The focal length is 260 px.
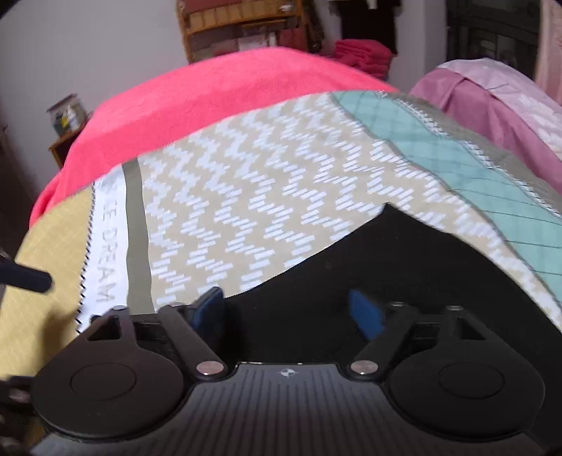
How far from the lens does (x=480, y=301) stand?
13.1cm

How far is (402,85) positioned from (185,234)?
189.6cm

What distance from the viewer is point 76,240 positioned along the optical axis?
0.218 metres

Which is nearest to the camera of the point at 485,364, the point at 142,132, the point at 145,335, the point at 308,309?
the point at 485,364

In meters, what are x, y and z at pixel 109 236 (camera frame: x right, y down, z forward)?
(-0.179, 0.011, 0.225)

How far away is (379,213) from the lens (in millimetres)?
212

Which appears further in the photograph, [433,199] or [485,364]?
[433,199]

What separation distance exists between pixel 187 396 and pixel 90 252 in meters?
0.238

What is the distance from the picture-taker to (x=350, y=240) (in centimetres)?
19.8

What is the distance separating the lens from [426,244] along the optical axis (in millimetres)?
172

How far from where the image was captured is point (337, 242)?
200mm

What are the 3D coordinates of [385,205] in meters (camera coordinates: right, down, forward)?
(0.084, -0.018, 0.211)

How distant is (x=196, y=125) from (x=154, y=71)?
1.517m

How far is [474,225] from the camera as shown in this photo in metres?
0.174

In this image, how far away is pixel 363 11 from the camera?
4.181ft

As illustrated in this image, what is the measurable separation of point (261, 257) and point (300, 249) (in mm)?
31

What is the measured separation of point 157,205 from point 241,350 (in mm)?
180

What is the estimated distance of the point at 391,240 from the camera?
18.5 cm

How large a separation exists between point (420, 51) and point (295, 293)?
71.89 inches

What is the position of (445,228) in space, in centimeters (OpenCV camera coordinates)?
(12.7, 0.2, 18.1)

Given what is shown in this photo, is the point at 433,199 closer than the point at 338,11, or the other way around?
the point at 433,199

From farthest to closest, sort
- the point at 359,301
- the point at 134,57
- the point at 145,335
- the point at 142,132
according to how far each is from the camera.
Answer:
1. the point at 134,57
2. the point at 142,132
3. the point at 359,301
4. the point at 145,335

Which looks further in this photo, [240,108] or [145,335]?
[240,108]
